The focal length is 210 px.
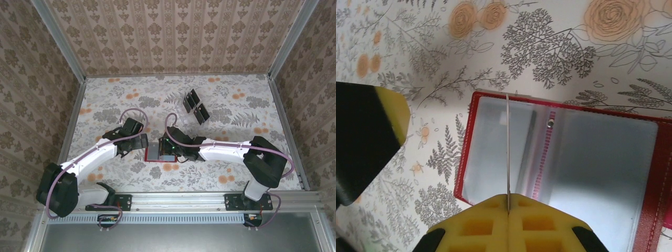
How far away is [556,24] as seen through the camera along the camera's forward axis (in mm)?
161

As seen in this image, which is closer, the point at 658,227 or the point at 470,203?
the point at 658,227

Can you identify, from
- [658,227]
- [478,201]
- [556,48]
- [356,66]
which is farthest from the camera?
[356,66]

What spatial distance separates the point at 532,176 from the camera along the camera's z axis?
0.533 feet

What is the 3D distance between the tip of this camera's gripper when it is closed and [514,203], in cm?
1.5

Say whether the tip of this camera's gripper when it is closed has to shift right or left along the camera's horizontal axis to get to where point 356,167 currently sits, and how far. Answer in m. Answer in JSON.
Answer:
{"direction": "left", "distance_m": 0.071}

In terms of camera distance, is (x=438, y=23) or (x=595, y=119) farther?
(x=438, y=23)

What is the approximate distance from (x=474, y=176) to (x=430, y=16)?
19.6cm

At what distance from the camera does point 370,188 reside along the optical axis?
295mm

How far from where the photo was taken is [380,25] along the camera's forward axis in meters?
0.305

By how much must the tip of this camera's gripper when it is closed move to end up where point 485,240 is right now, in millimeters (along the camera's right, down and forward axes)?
(-7, -3, -35)

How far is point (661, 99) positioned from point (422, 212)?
0.809 ft

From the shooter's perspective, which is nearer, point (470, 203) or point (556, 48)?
point (556, 48)

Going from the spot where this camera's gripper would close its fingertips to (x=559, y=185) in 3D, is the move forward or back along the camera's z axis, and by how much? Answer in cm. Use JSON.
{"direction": "forward", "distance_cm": 5.8}

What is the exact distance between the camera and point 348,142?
9.3 centimetres

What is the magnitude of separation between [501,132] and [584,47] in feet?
0.308

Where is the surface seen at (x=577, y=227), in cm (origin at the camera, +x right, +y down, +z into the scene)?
(2.2, 3.1, 6.2)

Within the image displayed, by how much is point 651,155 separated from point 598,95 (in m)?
0.050

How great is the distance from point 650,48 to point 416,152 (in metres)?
0.243

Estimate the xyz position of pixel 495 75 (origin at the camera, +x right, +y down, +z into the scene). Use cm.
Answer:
(-0.9, -4.6, 18.9)

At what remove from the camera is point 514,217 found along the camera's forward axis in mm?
69

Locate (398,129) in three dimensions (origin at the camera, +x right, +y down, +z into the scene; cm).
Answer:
(-6.1, 0.2, 11.6)

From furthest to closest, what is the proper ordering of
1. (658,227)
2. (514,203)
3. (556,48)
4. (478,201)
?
(478,201) → (556,48) → (658,227) → (514,203)

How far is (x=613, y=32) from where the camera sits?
13.9 centimetres

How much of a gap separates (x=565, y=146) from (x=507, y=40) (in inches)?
4.23

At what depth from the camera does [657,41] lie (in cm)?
12.6

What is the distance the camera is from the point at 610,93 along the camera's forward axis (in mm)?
138
